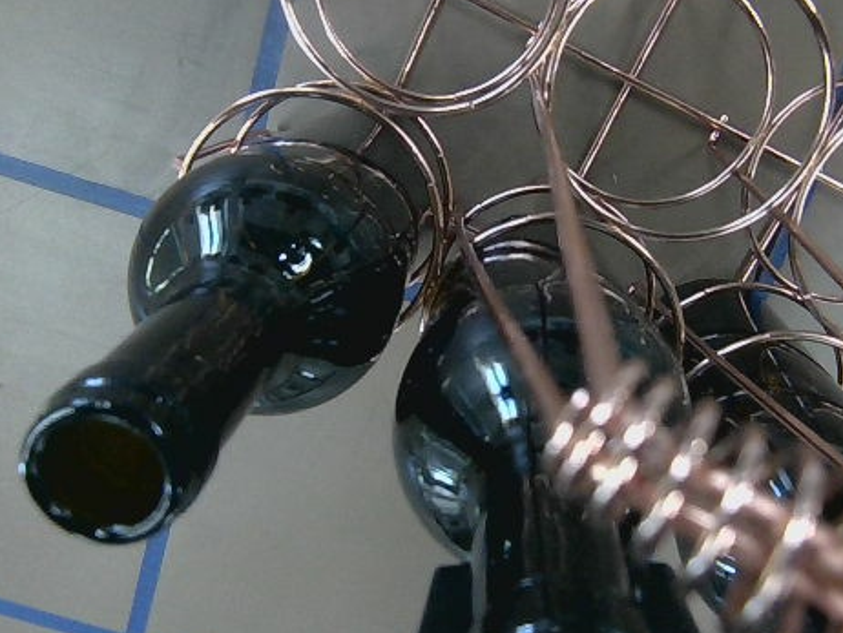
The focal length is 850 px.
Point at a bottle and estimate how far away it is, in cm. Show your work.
Location: (269, 267)
Edge pixels: (130, 298), (319, 401)
Size in the image = sqrt((319 - 130)^2 + (401 - 298)^2) = 215 px
True size: about 5.6 cm
Depth = focal length * true size / size in the image = 850 * 5.6 / 215 = 22.1 cm
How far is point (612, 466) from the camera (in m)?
0.140
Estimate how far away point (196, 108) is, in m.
0.371
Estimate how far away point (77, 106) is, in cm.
37.2
